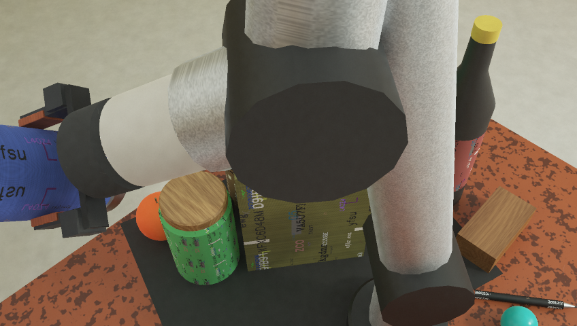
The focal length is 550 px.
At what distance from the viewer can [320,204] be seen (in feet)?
2.15

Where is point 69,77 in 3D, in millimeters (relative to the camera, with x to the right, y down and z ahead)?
(-963, -378, 2430)

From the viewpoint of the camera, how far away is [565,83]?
2.35 metres

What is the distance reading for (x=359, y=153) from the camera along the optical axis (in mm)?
285

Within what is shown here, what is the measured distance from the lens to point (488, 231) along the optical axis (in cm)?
74.4

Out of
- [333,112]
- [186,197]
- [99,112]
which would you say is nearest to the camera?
[333,112]

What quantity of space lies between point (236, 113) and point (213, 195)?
404 millimetres

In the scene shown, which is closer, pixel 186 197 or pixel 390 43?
pixel 390 43

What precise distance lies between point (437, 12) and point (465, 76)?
0.38 metres

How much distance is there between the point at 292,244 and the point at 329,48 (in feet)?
1.59

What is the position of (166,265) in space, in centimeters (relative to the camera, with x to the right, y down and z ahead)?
(-16.8, 14.2, 76.2)

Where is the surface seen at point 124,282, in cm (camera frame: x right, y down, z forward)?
(-22.2, 16.1, 74.7)

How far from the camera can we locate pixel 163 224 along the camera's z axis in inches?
25.80

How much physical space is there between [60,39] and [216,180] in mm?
2252

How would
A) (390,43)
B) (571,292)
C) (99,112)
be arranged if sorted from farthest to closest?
(571,292)
(99,112)
(390,43)

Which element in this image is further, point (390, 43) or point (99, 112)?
point (99, 112)

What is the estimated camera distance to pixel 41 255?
1.85 meters

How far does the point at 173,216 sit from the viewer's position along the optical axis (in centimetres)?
63.9

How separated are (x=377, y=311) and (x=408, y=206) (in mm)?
238

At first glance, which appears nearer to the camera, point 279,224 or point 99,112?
point 99,112

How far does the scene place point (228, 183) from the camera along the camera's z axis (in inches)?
31.25

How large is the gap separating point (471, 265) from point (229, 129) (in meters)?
0.58

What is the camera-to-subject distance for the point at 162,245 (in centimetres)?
78.3
